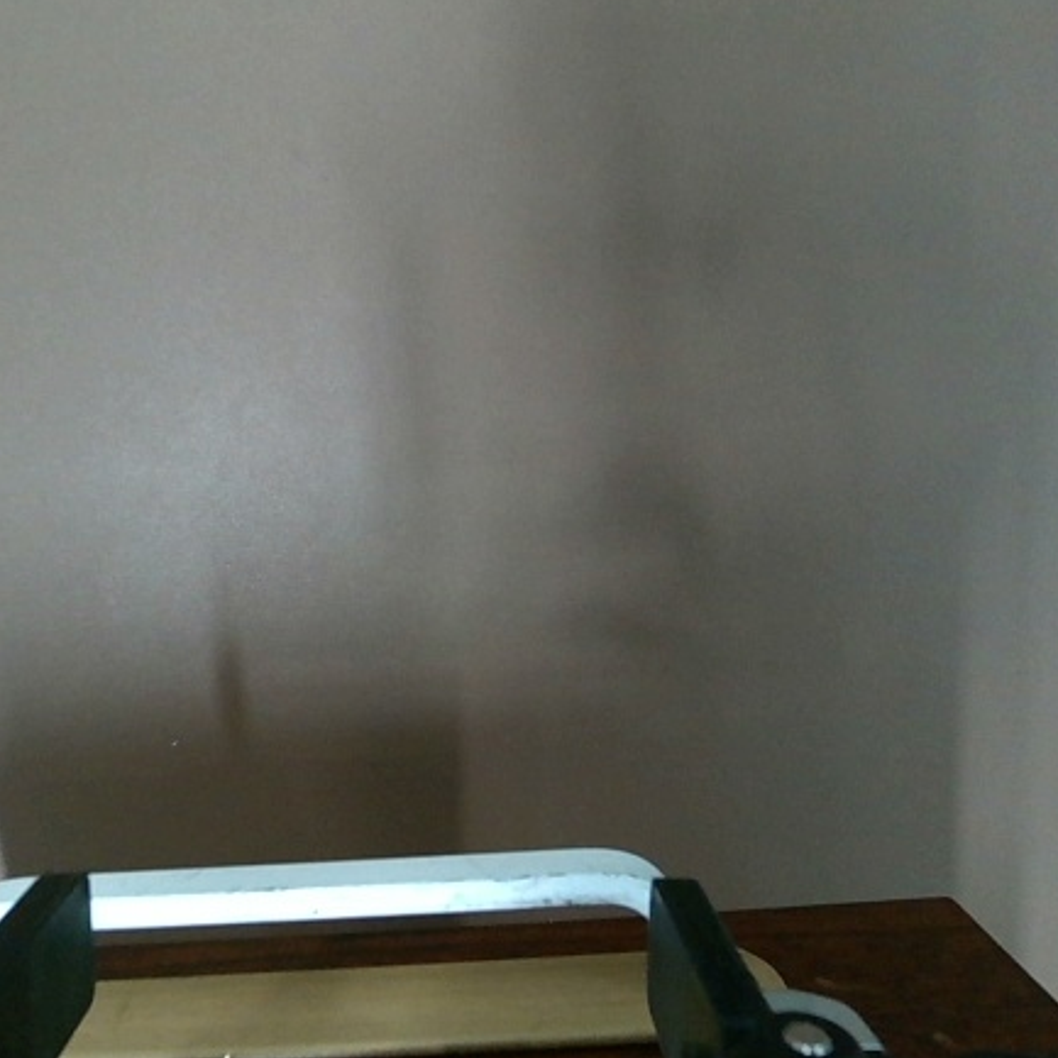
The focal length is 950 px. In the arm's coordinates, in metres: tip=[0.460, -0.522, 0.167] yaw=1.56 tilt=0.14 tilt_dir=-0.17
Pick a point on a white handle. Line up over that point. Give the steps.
White handle: pixel (291, 890)
Where the gripper would land: (414, 608)
Gap right in the image: about -0.021 m
Gap up in the image: about -0.020 m
Image right, in the arm's axes = (cos(yaw), sin(yaw)) = (cos(1.56), sin(1.56)) = (0.011, 1.000)
Image up, in the arm's axes = (-sin(yaw), cos(yaw)) = (-1.000, 0.011)
Move = gap right * image right + gap up * image up = -0.021 * (0.011, 1.000) + (-0.020) * (-1.000, 0.011) = (0.020, -0.021) m
Target = tip + move = (0.460, -0.522) + (0.020, -0.021) = (0.480, -0.543) m
Length of the move = sqrt(0.020^2 + (-0.021)^2) = 0.029 m
Lined up already (within 0.02 m)? 0.029 >= 0.02, so no
